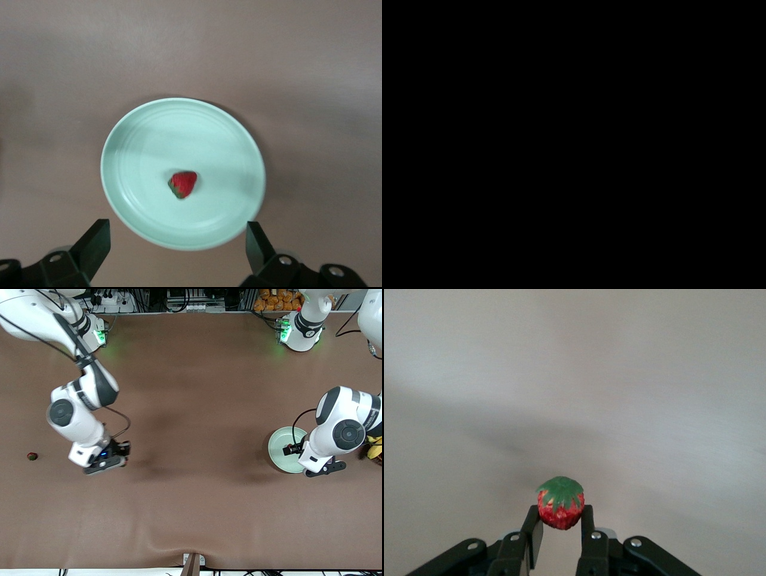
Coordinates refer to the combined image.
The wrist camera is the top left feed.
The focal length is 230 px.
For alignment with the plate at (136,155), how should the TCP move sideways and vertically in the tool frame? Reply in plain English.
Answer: The lateral and vertical move bringing the gripper in line with the plate at (136,155) is 0.062 metres to the left and 0.038 metres up.
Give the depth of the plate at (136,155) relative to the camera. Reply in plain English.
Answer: The image puts the plate at (136,155) at a depth of 0.300 metres.
